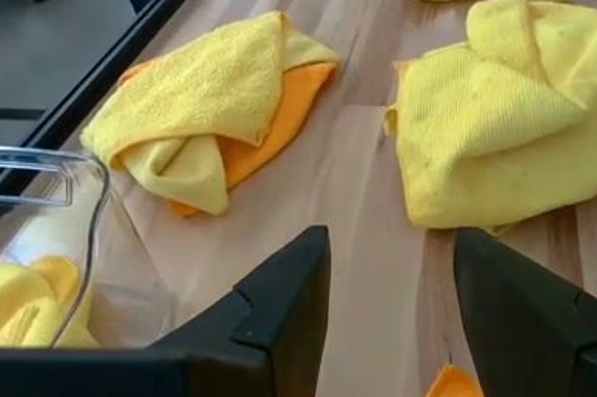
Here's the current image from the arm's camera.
> Is the cloth @ (19,290) at a distance of less than 10 centimetres from the tips of the gripper fingers?
(a) Yes (b) No
b
> Please check if the fingers are aligned to the yellow towel @ (531,117) within 4 centimetres.
(a) Yes (b) No
b
> What's the forward offset of the yellow towel @ (531,117) from the fingertips along the tool axis?
(a) 16 centimetres (b) 9 centimetres
a
